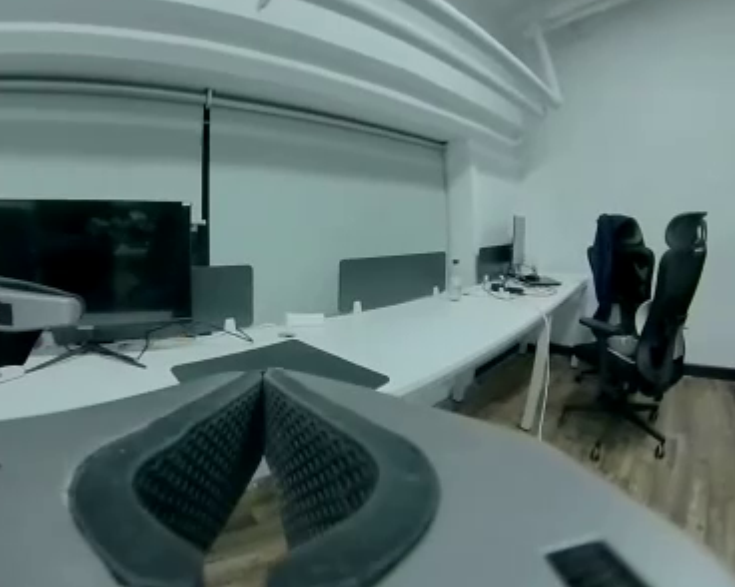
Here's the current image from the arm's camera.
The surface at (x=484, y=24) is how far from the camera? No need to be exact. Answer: 2.2 m
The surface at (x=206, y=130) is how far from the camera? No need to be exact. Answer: 1.1 m
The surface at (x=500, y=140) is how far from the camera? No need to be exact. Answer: 2.5 m
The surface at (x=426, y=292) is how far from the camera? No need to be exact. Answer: 1.8 m
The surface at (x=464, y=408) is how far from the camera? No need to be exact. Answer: 2.2 m
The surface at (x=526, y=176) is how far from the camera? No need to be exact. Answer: 2.8 m
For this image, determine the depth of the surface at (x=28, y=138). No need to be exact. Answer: 0.6 m
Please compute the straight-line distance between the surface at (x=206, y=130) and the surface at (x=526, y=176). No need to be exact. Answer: 2.8 m
